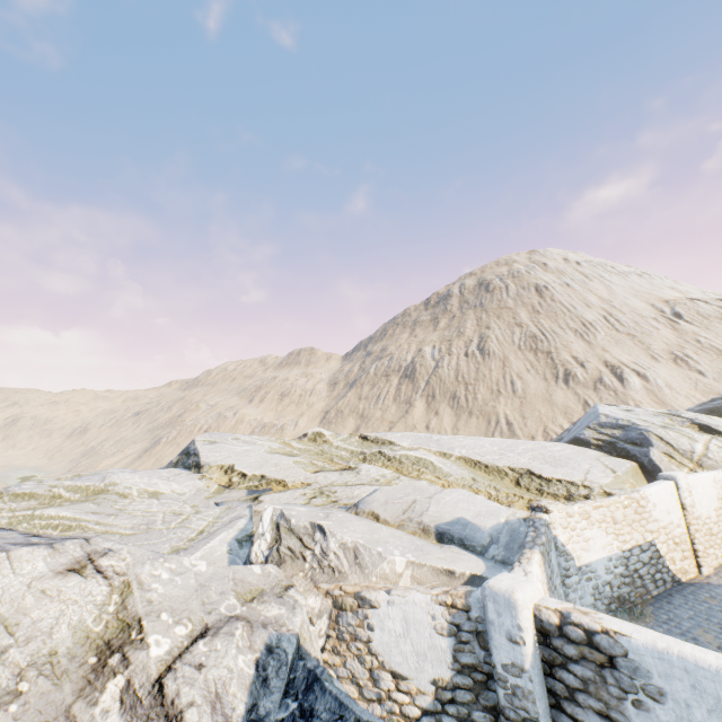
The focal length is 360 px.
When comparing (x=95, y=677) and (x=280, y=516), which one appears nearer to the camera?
(x=95, y=677)

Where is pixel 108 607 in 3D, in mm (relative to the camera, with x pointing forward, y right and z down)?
(5113, -3571, 3491)

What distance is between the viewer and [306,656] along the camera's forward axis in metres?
5.70

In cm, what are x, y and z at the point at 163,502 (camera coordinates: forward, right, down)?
(1175, -644, 461)

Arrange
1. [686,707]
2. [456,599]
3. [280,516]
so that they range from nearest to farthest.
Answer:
1. [686,707]
2. [456,599]
3. [280,516]

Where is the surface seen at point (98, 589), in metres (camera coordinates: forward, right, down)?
(5.23, -3.80, 3.31)

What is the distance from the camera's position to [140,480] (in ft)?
42.5

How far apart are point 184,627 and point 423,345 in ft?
237

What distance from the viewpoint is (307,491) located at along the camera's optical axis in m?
13.0

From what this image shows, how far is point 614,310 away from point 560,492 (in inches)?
2412

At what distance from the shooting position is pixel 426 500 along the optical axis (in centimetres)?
1043

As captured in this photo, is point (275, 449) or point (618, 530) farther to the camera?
point (275, 449)

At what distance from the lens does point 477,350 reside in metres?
64.0

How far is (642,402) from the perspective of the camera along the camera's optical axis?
42.4 meters

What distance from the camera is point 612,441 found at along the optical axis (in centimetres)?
1923

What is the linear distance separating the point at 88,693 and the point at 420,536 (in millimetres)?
6945

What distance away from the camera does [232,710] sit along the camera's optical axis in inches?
175

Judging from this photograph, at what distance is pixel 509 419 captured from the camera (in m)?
46.8

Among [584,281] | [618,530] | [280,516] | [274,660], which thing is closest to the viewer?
[274,660]

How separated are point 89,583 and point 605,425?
77.3ft

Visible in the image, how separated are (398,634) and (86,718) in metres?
4.33

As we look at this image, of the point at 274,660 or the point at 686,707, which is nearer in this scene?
the point at 686,707

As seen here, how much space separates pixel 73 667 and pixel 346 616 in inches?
159
